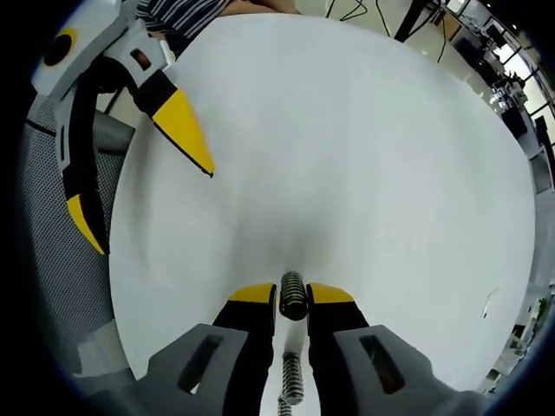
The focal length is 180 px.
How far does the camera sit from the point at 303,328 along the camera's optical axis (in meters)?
0.130

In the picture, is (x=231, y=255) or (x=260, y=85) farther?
(x=260, y=85)

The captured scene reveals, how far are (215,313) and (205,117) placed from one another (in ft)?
0.609

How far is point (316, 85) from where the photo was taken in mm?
165

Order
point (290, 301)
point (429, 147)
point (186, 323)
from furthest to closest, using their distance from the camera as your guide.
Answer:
point (429, 147) → point (186, 323) → point (290, 301)

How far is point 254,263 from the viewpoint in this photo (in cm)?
13.9

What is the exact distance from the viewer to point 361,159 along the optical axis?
0.500 feet

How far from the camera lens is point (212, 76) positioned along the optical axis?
0.552 ft

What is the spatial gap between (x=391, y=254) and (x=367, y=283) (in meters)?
0.034

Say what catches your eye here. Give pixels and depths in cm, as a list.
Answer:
- spring [293,291]: 10.0 cm

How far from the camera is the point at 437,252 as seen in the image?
13.9 cm

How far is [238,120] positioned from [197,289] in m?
0.159

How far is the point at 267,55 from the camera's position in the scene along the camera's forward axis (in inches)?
6.82

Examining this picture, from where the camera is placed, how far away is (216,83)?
0.166 m

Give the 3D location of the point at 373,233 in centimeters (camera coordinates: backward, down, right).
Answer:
(-14.3, 2.4, 7.6)

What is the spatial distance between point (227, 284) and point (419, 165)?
218mm

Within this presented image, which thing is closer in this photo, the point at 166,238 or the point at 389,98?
the point at 166,238

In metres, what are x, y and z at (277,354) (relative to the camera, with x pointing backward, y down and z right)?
(-0.124, 0.135, -0.007)
